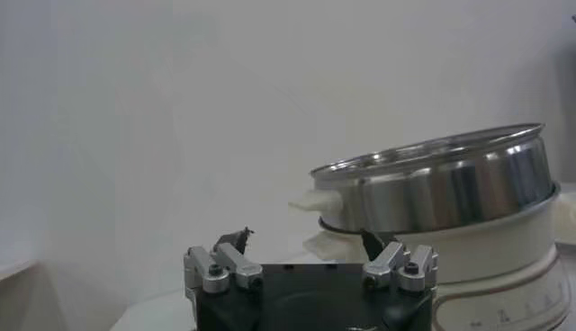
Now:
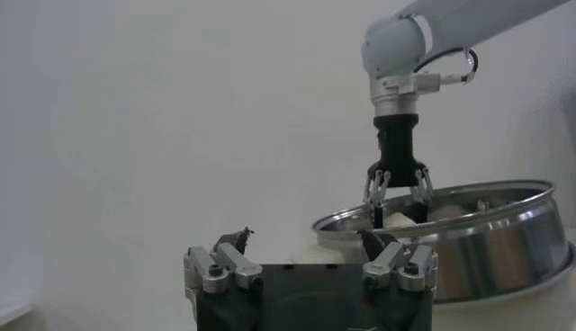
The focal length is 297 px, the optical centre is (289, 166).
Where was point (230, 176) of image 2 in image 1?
[225, 135]
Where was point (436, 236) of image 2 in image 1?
[429, 169]
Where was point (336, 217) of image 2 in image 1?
[333, 167]
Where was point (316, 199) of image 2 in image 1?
[310, 157]
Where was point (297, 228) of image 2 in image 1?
[292, 186]
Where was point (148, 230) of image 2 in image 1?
[144, 189]
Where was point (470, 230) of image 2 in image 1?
[460, 163]
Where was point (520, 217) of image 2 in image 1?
[508, 151]
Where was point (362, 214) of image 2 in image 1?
[359, 164]
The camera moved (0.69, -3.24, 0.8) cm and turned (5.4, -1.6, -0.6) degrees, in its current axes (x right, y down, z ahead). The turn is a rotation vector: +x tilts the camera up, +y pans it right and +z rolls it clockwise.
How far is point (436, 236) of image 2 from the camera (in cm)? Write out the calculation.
Same point in image 1: (429, 169)
Lens distortion: small
Corrected for the turn = (429, 169) rotated by (-5.4, 1.6, 0.6) degrees = (440, 199)
Shift in y = 199 − 236 = -37 px
Pixels from centre = 199 − 166 = 33 px
Depth = (focal length × move down − pixels from centre × move ahead) / shift = (297 × (-3.24) − 33 × 0.8) / (-37) = (-962.28 − 26.4) / (-37) = -988.68 / (-37) = 26.7 cm
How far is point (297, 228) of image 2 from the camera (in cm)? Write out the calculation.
Same point in image 1: (292, 186)
Lens distortion: small
Corrected for the turn = (292, 186) rotated by (-5.4, 1.6, 0.6) degrees = (300, 214)
Shift in y = 214 − 228 = -14 px
Pixels from centre = 214 − 166 = 48 px
Depth = (focal length × move down − pixels from centre × move ahead) / shift = (297 × (-3.24) − 48 × 0.8) / (-14) = (-962.28 − 38.4) / (-14) = -1000.68 / (-14) = 71.5 cm
